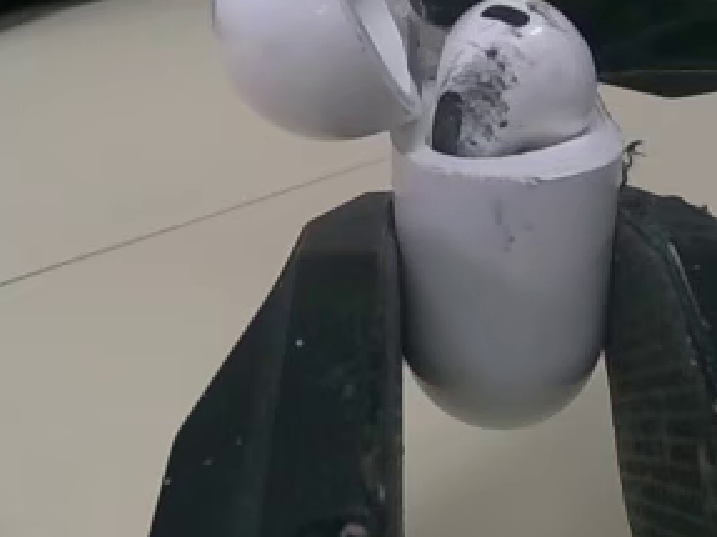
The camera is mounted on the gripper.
Where along the depth axis is pixel (338, 418), counting from the camera? A rough figure will do. Spell it out.
Answer: Seven centimetres.
How far off is pixel (645, 525) from whoever took this picture? A rough figure will do. Spell it out.
Answer: Seven centimetres.
How far is pixel (688, 46) to pixel (653, 465)? A rough figure will do. Spell it out.
Answer: Four centimetres.
Pixel (495, 216) and pixel (423, 136): distance? A rough figure will do. Spell it out.
Answer: One centimetre.
Let me know whether pixel (653, 465) is farther from the camera than 4 centimetres. (Y/N)
Answer: Y.
At what distance from the camera does pixel (403, 213) appear? A rough figure will do. Spell it out.
Answer: Eight centimetres.
Quick one: depth of pixel (423, 136)? A rough figure will do. Spell it out.
Answer: Eight centimetres.
Guess how far pixel (495, 216) is from the lens. A rough figure will do. Spell it out.
Answer: Eight centimetres.
